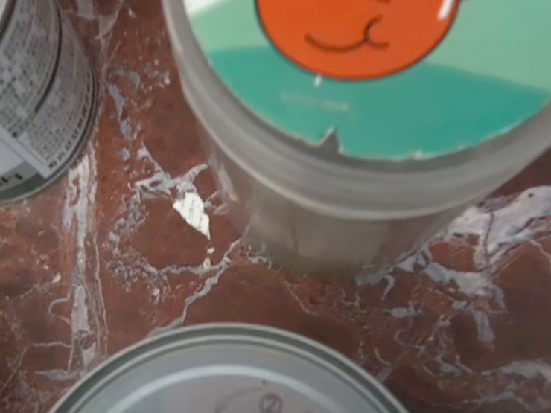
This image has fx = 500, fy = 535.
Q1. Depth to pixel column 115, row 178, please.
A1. I'd say 17.7cm.

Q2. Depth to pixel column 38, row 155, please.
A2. I'd say 16.0cm.

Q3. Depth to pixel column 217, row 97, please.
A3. I'd say 9.2cm.

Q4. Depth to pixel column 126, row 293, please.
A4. I'd say 16.6cm.

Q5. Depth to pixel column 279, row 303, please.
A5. I'd say 16.6cm.

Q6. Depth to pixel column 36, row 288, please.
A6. I'd say 16.6cm.

